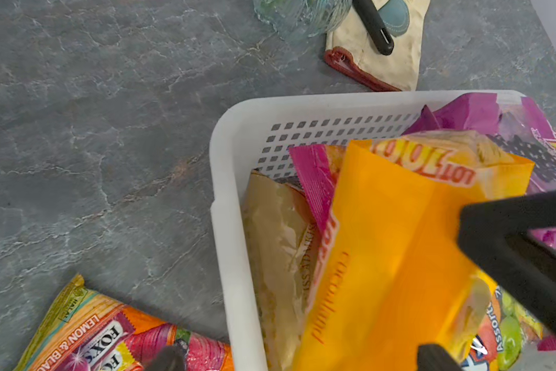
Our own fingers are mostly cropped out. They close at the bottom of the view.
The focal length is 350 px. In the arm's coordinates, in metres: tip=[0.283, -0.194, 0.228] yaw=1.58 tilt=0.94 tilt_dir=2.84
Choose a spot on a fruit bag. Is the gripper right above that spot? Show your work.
Fruit bag: pixel (95, 343)
Where the gripper would land: (193, 339)
Offset right in the picture ≈ -0.064 m
Offset up in the picture ≈ -0.001 m
Picture right, in the arm's axes = (cos(yaw), sin(yaw)) = (cos(1.58), sin(1.58)) = (-0.009, 1.000)
Picture up, in the arm's axes = (-sin(yaw), cos(yaw)) = (-1.000, -0.009)
Move = offset right * picture right + offset up * picture up = -0.064 * (-0.009, 1.000) + (-0.001) * (-1.000, -0.009) = (0.002, -0.064) m
New position = tip + move = (0.283, -0.194) + (0.002, -0.064) = (0.285, -0.258) m
Length of the move = sqrt(0.002^2 + (-0.064)^2) = 0.064 m
Lined up (within 0.02 m)? 0.064 >= 0.02, so no
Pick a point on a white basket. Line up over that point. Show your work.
White basket: pixel (266, 124)
Where the gripper would land: (193, 339)
Offset right in the picture ≈ 0.024 m
Offset up in the picture ≈ 0.132 m
Picture right, in the arm's axes = (cos(yaw), sin(yaw)) = (cos(1.58), sin(1.58)) = (-0.009, 1.000)
Picture up, in the arm's axes = (-sin(yaw), cos(yaw)) = (-1.000, -0.009)
Move = offset right * picture right + offset up * picture up = 0.024 * (-0.009, 1.000) + 0.132 * (-1.000, -0.009) = (-0.132, 0.023) m
New position = tip + move = (0.283, -0.194) + (-0.132, 0.023) = (0.151, -0.171) m
Length of the move = sqrt((-0.132)^2 + 0.023^2) = 0.134 m
Lined up to begin with (within 0.02 m)? 0.134 >= 0.02, so no
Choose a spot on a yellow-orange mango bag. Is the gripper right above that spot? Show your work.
Yellow-orange mango bag: pixel (395, 299)
Where the gripper would land: (193, 339)
Offset right in the picture ≈ 0.047 m
Offset up in the picture ≈ 0.018 m
Picture right, in the arm's axes = (cos(yaw), sin(yaw)) = (cos(1.58), sin(1.58)) = (-0.009, 1.000)
Picture up, in the arm's axes = (-sin(yaw), cos(yaw)) = (-1.000, -0.009)
Move = offset right * picture right + offset up * picture up = 0.047 * (-0.009, 1.000) + 0.018 * (-1.000, -0.009) = (-0.018, 0.047) m
New position = tip + move = (0.283, -0.194) + (-0.018, 0.047) = (0.265, -0.147) m
Length of the move = sqrt((-0.018)^2 + 0.047^2) = 0.050 m
Lined up (within 0.02 m)? 0.050 >= 0.02, so no
